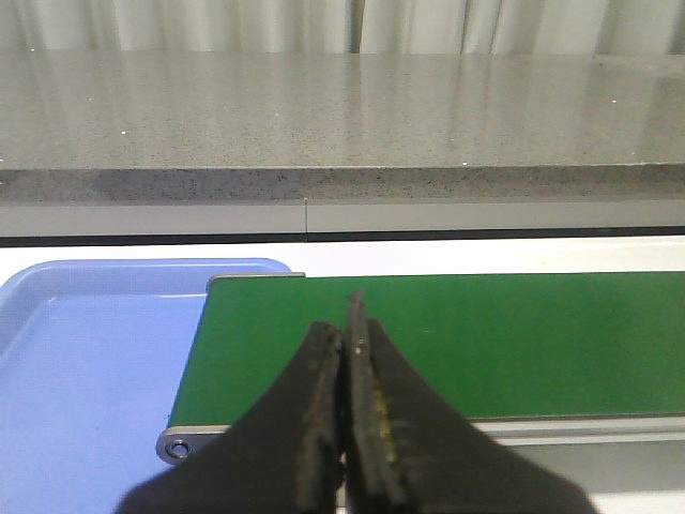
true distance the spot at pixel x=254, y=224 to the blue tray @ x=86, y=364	23.2 centimetres
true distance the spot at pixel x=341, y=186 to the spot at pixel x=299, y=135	12.0 centimetres
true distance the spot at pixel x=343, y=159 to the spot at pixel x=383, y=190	5.8 centimetres
